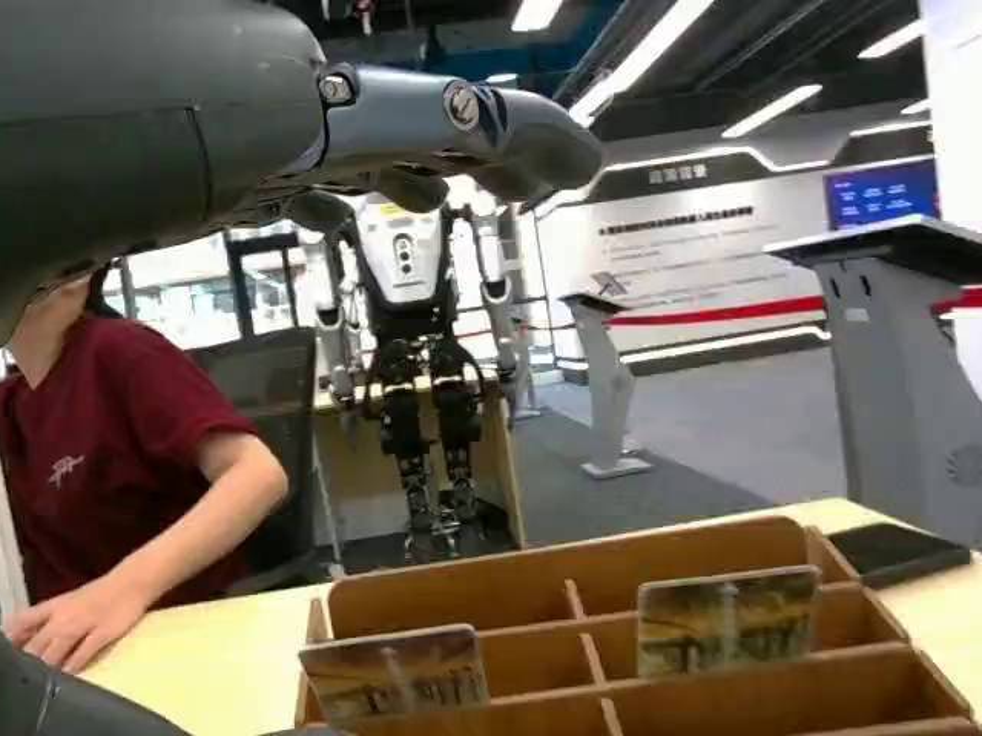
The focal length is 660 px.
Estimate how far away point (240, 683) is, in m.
0.474
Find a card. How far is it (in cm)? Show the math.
Pixel: (721, 621)
Edge pixels: (639, 631), (812, 612)
Size in pixels = √((812 − 639)² + (631 − 612)²) = 174 px
True size ≈ 5.3 cm
Depth = focal length × true size / size in pixels = 660 × 5.3 / 174 = 20.1 cm
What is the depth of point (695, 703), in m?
0.204
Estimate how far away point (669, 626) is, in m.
0.198
